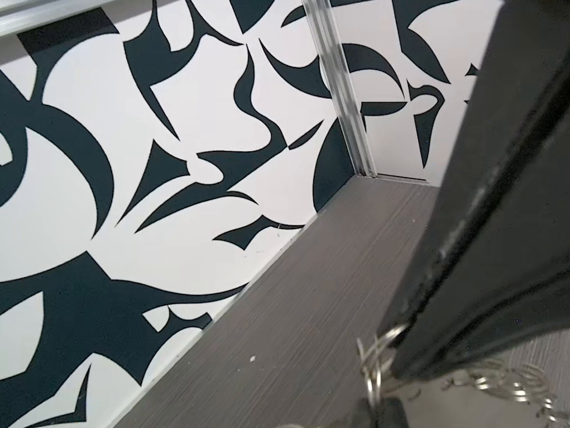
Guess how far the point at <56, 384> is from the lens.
Approx. 52.4 cm.
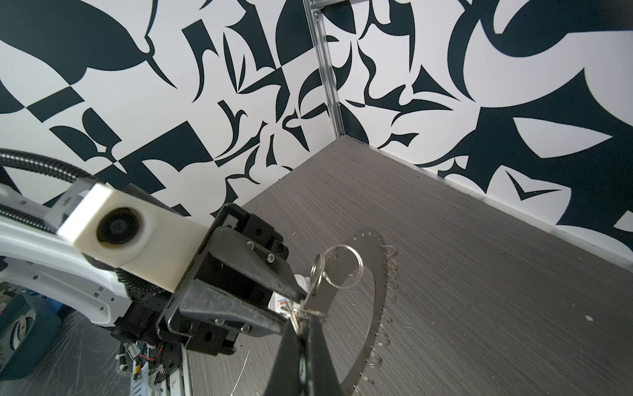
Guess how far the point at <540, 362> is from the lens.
Approx. 30.7 cm.
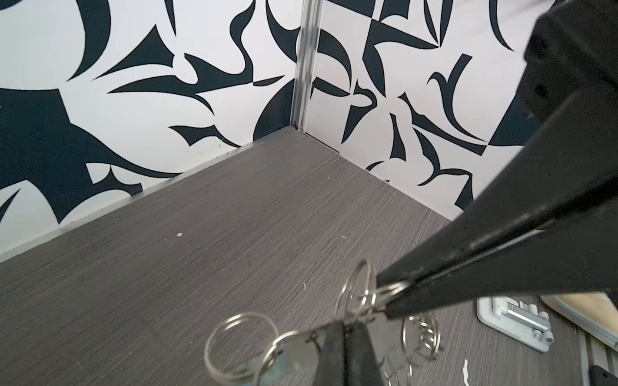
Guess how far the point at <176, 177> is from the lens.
Approx. 61.7 cm.
